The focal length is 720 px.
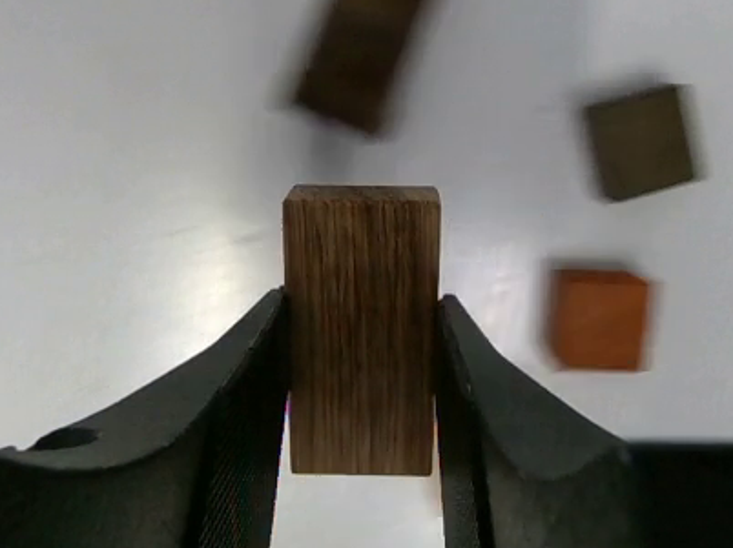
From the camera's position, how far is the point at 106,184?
0.211 metres

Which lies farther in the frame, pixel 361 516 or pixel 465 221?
pixel 361 516

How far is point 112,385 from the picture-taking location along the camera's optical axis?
0.226 metres

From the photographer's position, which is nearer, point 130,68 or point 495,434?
point 495,434

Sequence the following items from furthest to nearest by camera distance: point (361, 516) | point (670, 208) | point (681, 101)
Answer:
point (361, 516) > point (670, 208) > point (681, 101)

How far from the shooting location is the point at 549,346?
22.2 centimetres

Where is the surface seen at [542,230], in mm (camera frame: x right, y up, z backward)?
(55, 14, -220)

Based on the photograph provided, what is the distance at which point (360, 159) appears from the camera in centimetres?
21.2

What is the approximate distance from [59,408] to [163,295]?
0.049 m

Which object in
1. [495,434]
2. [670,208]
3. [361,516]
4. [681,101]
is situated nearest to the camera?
[495,434]

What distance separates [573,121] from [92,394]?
0.560 ft

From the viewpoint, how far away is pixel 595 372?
0.762 feet

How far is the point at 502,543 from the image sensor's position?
62mm

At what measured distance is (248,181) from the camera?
213 millimetres

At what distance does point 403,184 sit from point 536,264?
0.049 metres

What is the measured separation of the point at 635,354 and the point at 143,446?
17.7cm

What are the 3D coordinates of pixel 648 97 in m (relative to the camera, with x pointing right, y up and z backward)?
(0.080, 0.050, -0.197)

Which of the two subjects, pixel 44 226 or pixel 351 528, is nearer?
pixel 44 226

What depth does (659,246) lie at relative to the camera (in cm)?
22.3

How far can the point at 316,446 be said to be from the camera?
0.482 ft

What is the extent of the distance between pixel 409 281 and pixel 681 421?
0.148m

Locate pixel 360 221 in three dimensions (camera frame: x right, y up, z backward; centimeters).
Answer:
(-0.1, 1.0, -13.5)

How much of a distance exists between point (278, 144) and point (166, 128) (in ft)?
0.107
